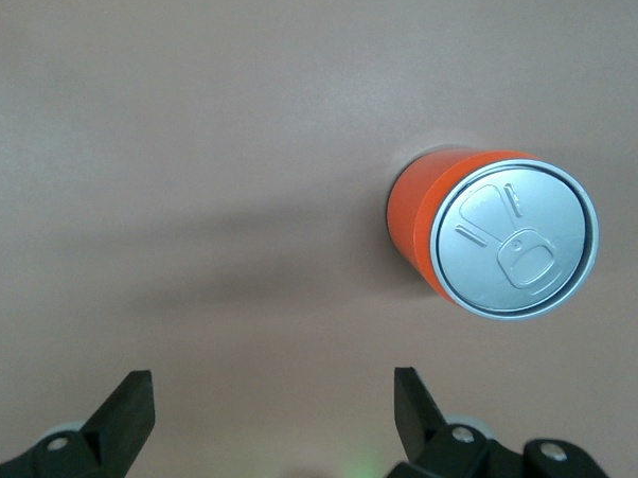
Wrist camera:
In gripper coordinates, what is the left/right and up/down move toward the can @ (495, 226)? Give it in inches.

It's 8.2 in right and 1.2 in up in the gripper's frame.

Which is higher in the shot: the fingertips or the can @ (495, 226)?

The can @ (495, 226) is higher in the shot.

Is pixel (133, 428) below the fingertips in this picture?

Yes.

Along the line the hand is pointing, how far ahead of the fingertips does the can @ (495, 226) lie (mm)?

248 mm or so.

